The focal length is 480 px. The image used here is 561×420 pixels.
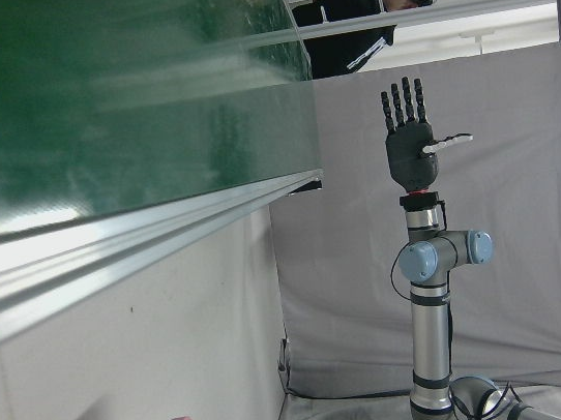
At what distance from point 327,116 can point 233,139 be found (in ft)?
3.838

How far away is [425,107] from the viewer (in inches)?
55.19

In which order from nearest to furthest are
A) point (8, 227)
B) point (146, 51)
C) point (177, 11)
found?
point (8, 227), point (146, 51), point (177, 11)

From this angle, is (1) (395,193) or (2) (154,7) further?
(1) (395,193)

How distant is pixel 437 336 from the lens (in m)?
0.998

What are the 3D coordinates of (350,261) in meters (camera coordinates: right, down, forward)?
(0.218, 0.160, 1.491)

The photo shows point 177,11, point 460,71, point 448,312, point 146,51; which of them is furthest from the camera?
point 460,71

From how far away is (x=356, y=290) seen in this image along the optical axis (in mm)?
1503

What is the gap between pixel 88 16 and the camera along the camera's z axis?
0.139 metres

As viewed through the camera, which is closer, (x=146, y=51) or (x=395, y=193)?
(x=146, y=51)

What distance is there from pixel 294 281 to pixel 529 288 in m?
0.710

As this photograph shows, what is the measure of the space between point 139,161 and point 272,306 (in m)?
1.280

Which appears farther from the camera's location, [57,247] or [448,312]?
[448,312]

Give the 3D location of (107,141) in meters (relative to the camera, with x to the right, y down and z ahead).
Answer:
(-0.051, -0.020, 0.142)

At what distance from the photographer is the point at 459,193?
142.3cm

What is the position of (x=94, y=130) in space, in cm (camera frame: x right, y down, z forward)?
(-5.3, -2.3, 13.6)

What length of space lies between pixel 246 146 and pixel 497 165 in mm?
1242

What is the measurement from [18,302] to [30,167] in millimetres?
30

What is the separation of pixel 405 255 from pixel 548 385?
844 mm

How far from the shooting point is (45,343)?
40.5cm

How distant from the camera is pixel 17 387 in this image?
368mm

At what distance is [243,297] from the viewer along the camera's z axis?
3.550ft

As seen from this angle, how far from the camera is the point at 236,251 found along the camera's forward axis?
3.490 feet
